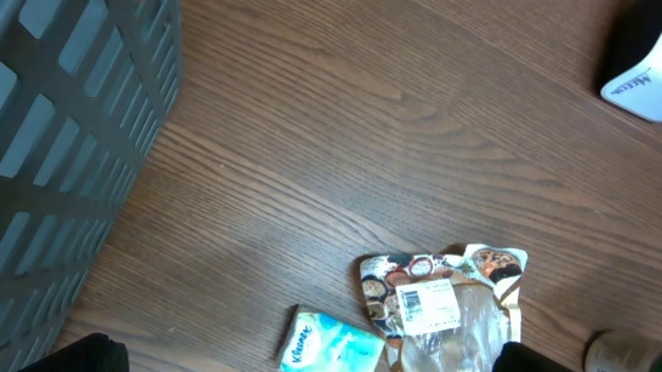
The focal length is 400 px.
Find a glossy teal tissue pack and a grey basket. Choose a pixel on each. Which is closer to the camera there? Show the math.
Glossy teal tissue pack: pixel (330, 352), depth: about 30.9 cm
Grey basket: pixel (50, 76), depth: about 12.6 cm
Depths: 12.6 < 30.9
Closer to the camera: grey basket
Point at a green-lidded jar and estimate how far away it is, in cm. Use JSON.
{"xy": [637, 365], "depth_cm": 32.5}
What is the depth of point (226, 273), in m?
0.329
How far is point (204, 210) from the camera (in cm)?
32.9
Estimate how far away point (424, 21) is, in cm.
37.4
